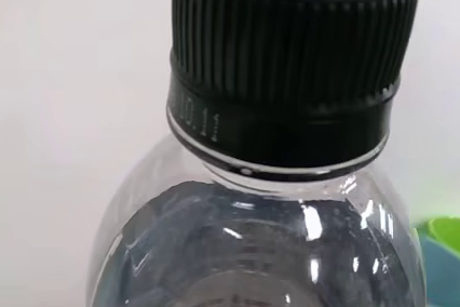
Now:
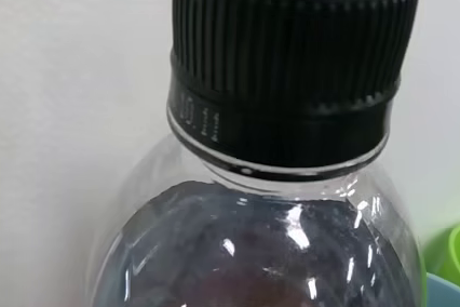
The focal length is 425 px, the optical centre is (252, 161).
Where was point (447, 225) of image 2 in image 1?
[425, 217]
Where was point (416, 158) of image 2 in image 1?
[405, 158]
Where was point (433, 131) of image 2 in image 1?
[416, 142]
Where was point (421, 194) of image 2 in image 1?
[408, 185]
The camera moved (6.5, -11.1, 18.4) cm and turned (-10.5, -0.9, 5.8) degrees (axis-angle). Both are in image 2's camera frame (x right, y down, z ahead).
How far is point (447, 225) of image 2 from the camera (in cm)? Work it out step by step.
Match in image 1: (425, 217)
Lens distortion: small
Corrected for the turn = (425, 217) rotated by (10.5, 0.9, -5.8) degrees = (433, 121)
Shift in y = 121 - 225 = -104 px
Pixels from centre = 121 - 161 = -40 px
Depth = (focal length · move down - pixels from centre · move ahead) / shift = (425 · (-11.1) - (-40) · 18.4) / (-104) = (-4717.5 - (-736)) / (-104) = -3981.5 / (-104) = 38.3 cm
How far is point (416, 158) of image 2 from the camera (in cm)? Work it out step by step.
Match in image 1: (405, 158)
Lens distortion: small
Corrected for the turn = (405, 158) rotated by (10.5, 0.9, -5.8) degrees = (411, 63)
Shift in y = 63 - 158 = -95 px
Pixels from centre = 63 - 161 = -98 px
Depth = (focal length · move down - pixels from centre · move ahead) / shift = (425 · (-11.1) - (-98) · 18.4) / (-95) = (-4717.5 - (-1803.2)) / (-95) = -2914.3 / (-95) = 30.7 cm
